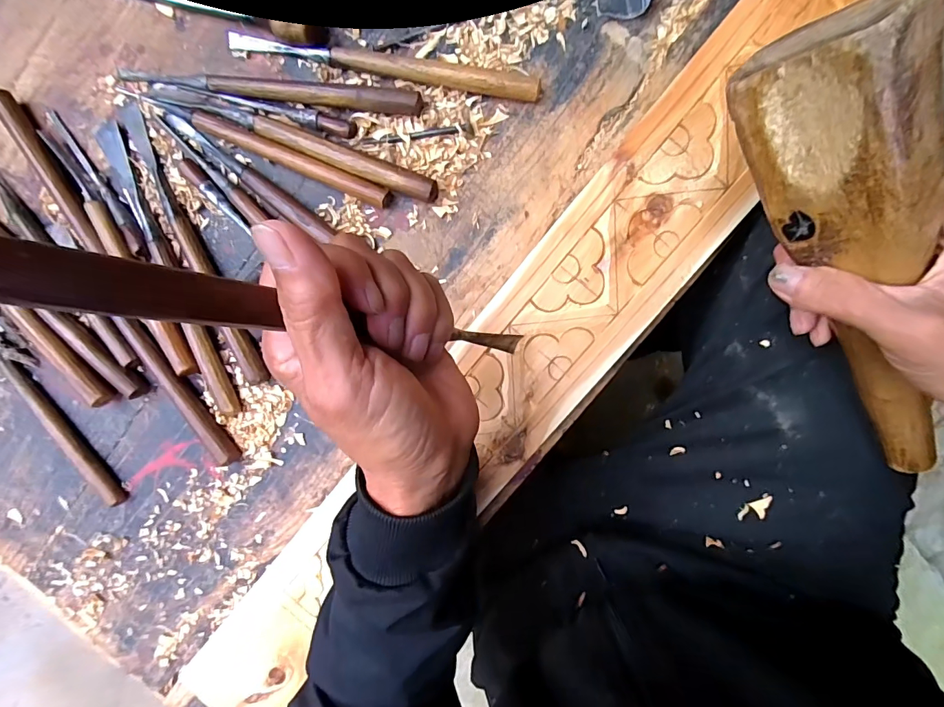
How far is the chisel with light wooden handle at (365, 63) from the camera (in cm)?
33.3
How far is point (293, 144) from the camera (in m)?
0.336
